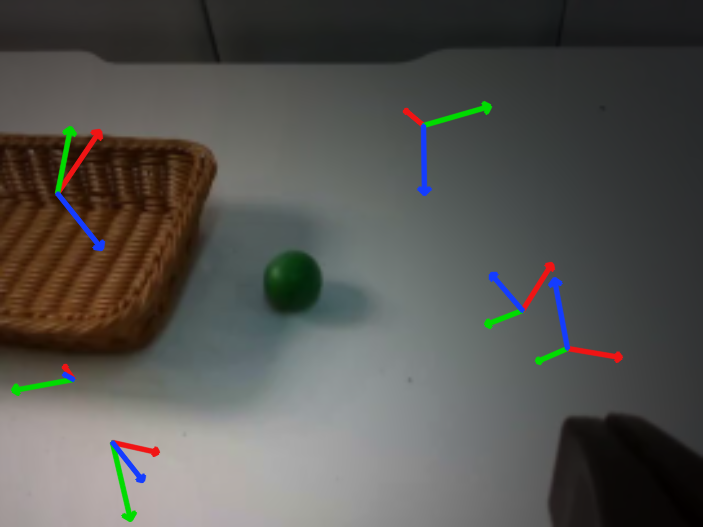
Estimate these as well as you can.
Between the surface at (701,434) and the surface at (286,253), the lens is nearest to the surface at (701,434).
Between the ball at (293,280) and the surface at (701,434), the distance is 28.6 cm.
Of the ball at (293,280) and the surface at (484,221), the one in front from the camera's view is the ball at (293,280).
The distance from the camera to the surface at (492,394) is 45.3 cm.
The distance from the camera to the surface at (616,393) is 44.8 cm.
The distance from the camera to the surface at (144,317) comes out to 48.2 cm.
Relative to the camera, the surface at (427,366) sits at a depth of 47.1 cm.
